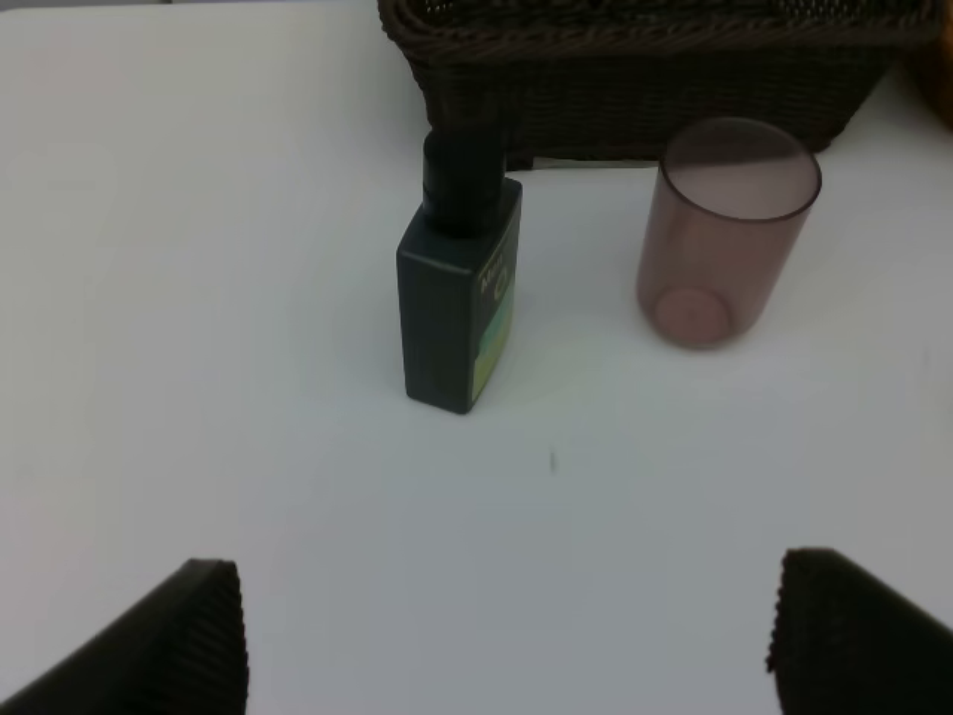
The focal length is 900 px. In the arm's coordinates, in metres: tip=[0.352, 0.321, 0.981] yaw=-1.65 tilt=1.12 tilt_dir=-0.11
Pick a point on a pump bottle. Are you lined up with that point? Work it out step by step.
Pump bottle: pixel (460, 304)
Going straight down, the gripper lands: below the picture
Offset right in the picture ≈ -0.003 m
Offset up in the picture ≈ 0.189 m
Picture right, in the arm's axes = (cos(yaw), sin(yaw)) = (cos(-1.65), sin(-1.65)) = (-0.079, -0.997)
Picture up, in the arm's axes = (-sin(yaw), cos(yaw)) = (0.997, -0.079)
Move = offset right × picture right + offset up × picture up = -0.003 × (-0.079, -0.997) + 0.189 × (0.997, -0.079) = (0.189, -0.012) m
New position = tip + move = (0.352, 0.321) + (0.189, -0.012) = (0.541, 0.309) m
Length of the move = √(0.189² + (-0.012)²) = 0.189 m
Lined up (within 0.02 m)? 0.189 ≥ 0.02, so no
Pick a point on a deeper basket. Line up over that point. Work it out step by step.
Deeper basket: pixel (624, 73)
Going straight down, the gripper lands: below the picture
Offset right in the picture ≈ 0.080 m
Offset up in the picture ≈ 0.357 m
Picture right, in the arm's axes = (cos(yaw), sin(yaw)) = (cos(-1.65), sin(-1.65)) = (-0.079, -0.997)
Picture up, in the arm's axes = (-sin(yaw), cos(yaw)) = (0.997, -0.079)
Move = offset right × picture right + offset up × picture up = 0.080 × (-0.079, -0.997) + 0.357 × (0.997, -0.079) = (0.350, -0.108) m
New position = tip + move = (0.352, 0.321) + (0.350, -0.108) = (0.702, 0.213) m
Length of the move = √(0.350² + (-0.108)²) = 0.366 m
Lined up before moving (within 0.02 m)? 0.366 ≥ 0.02, so no
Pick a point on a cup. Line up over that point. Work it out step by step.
Cup: pixel (725, 233)
Going straight down, the gripper lands: below the picture
Offset right in the picture ≈ 0.107 m
Offset up in the picture ≈ 0.228 m
Picture right, in the arm's axes = (cos(yaw), sin(yaw)) = (cos(-1.65), sin(-1.65)) = (-0.079, -0.997)
Picture up, in the arm's axes = (-sin(yaw), cos(yaw)) = (0.997, -0.079)
Move = offset right × picture right + offset up × picture up = 0.107 × (-0.079, -0.997) + 0.228 × (0.997, -0.079) = (0.219, -0.125) m
New position = tip + move = (0.352, 0.321) + (0.219, -0.125) = (0.571, 0.196) m
Length of the move = √(0.219² + (-0.125)²) = 0.252 m
Lined up before moving (within 0.02 m)? 0.252 ≥ 0.02, so no
